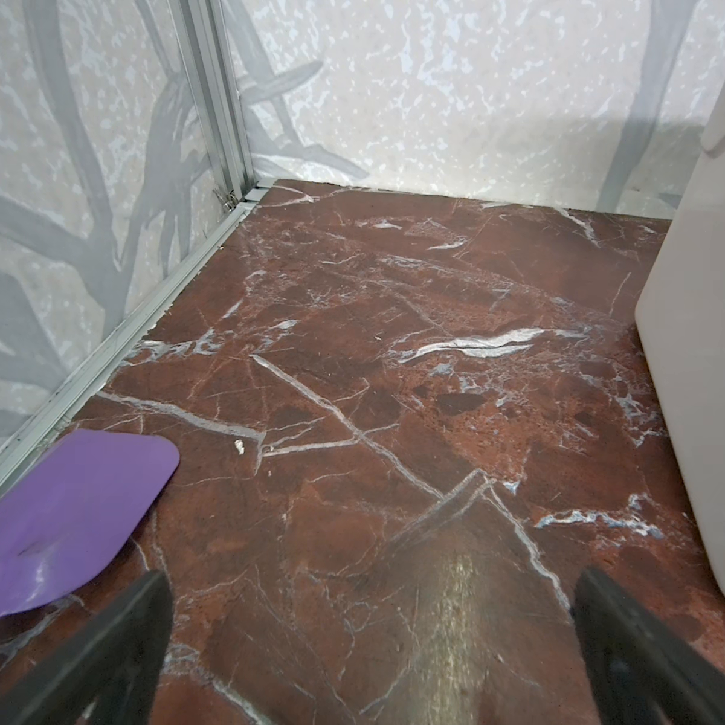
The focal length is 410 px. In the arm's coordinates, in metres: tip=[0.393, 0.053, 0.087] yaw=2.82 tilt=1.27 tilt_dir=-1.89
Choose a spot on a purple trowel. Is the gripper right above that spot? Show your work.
Purple trowel: pixel (54, 532)
Where the gripper would land: (372, 676)
Offset right in the picture ~ -0.128 m
Offset up in the picture ~ 0.043 m
Picture right, in the arm's axes = (cos(yaw), sin(yaw)) = (cos(2.82), sin(2.82)) = (-0.949, 0.316)
Picture up, in the arm's axes = (-sin(yaw), cos(yaw)) = (-0.316, -0.949)
Move = offset right * picture right + offset up * picture up = -0.128 * (-0.949, 0.316) + 0.043 * (-0.316, -0.949) = (0.108, -0.081) m
Target = tip + move = (0.393, 0.053) + (0.108, -0.081) = (0.501, -0.028) m
Distance to move = sqrt(0.108**2 + (-0.081)**2) = 0.135 m
Lined up (within 0.02 m)? 0.135 >= 0.02, so no
